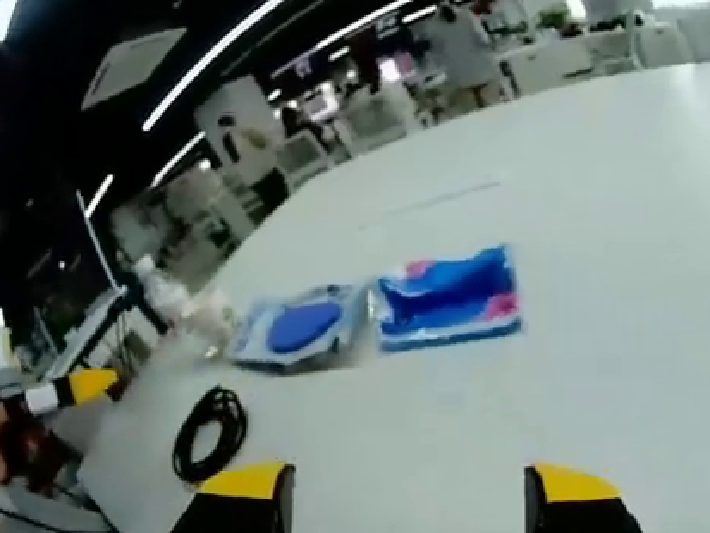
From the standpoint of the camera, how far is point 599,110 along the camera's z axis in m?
0.540

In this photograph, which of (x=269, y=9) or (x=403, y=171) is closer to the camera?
(x=403, y=171)

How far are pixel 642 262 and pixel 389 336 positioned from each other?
230 mm

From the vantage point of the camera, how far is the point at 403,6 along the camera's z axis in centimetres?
445.9

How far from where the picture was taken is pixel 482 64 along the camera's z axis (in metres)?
2.316

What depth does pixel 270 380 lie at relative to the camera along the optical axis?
37.5 cm

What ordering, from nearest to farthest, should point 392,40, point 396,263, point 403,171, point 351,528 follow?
1. point 351,528
2. point 396,263
3. point 403,171
4. point 392,40

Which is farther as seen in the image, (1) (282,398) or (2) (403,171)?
(2) (403,171)

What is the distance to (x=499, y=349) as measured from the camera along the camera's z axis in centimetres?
24.7

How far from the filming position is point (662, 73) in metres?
0.583

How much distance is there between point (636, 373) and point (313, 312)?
0.340 metres

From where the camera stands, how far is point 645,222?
25.8 cm

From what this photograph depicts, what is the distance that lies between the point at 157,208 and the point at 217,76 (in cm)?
213.2

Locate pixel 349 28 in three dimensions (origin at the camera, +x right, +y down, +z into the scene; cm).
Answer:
(-19.7, -360.7, 466.1)

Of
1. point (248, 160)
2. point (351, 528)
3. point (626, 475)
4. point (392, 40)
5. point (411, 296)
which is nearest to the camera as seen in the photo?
point (626, 475)

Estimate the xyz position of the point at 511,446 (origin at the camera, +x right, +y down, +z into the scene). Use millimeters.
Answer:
(90, 105, 180)

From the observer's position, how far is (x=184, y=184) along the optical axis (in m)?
4.930

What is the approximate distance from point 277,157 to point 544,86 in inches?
94.31

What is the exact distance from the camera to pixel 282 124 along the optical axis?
3273mm

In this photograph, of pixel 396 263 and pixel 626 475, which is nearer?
pixel 626 475

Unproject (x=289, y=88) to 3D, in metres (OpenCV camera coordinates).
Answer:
(-0.726, -1.862, 3.457)

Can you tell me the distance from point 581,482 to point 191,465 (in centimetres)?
35.5

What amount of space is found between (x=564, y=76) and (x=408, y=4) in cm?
326.5
